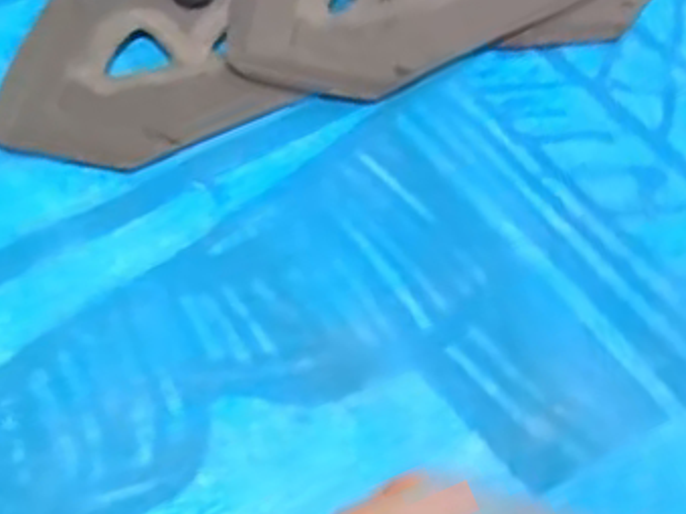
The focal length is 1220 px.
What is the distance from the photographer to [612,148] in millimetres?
476

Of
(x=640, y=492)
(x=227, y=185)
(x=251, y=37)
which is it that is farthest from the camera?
(x=251, y=37)

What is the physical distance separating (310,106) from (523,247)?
10.6 cm

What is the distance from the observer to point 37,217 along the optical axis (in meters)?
0.44

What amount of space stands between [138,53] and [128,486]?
0.660 ft

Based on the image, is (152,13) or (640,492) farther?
(152,13)

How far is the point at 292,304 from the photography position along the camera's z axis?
41.5 centimetres

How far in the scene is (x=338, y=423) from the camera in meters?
0.38

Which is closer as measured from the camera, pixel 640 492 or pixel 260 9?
pixel 640 492

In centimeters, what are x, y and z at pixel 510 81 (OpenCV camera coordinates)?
(6.7, -7.1, 50.0)

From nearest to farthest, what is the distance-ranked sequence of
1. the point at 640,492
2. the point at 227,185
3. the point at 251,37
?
1. the point at 640,492
2. the point at 227,185
3. the point at 251,37

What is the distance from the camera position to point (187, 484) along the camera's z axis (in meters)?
0.36

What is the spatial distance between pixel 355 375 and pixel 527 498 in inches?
2.64

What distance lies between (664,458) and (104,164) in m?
0.23

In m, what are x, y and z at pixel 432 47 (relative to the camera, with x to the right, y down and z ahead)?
(0.036, -0.085, 0.503)

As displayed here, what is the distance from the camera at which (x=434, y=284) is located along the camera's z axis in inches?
16.67

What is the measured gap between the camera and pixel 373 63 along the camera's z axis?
49.2 cm

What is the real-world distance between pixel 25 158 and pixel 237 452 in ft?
0.51

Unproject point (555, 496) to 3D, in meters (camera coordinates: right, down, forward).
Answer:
(0.063, 0.072, 0.368)

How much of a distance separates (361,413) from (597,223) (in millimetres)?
122

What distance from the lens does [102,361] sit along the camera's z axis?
0.40m

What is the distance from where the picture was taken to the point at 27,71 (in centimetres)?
48.6
